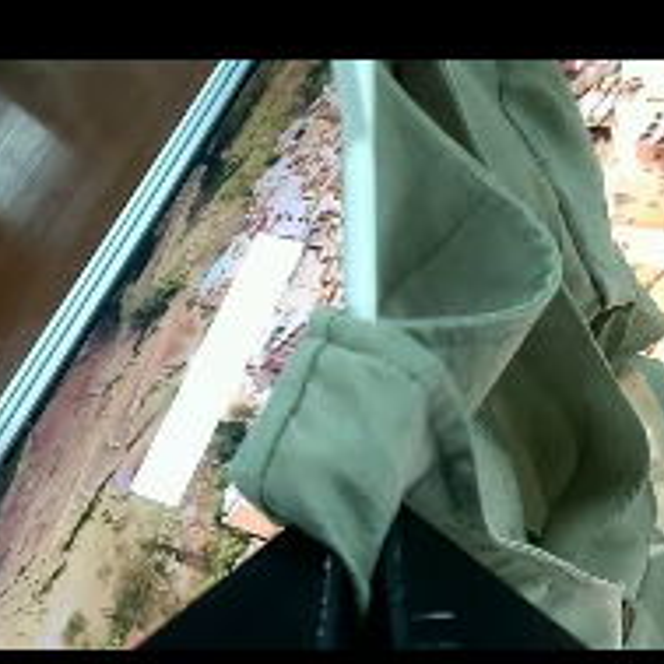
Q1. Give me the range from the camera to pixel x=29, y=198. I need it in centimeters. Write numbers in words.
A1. Two hundred eighty-four centimetres.

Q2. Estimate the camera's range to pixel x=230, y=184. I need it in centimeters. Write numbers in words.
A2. One hundred five centimetres.

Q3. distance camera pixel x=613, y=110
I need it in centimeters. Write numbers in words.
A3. Eighty-five centimetres.

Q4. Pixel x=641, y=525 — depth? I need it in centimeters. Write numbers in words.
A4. Fifty-seven centimetres.

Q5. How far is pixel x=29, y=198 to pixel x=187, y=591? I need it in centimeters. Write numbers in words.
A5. Two hundred thirty-eight centimetres.

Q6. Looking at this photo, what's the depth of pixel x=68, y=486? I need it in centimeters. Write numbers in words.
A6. Eighty-seven centimetres.

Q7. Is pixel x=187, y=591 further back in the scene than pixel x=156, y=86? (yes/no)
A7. No.

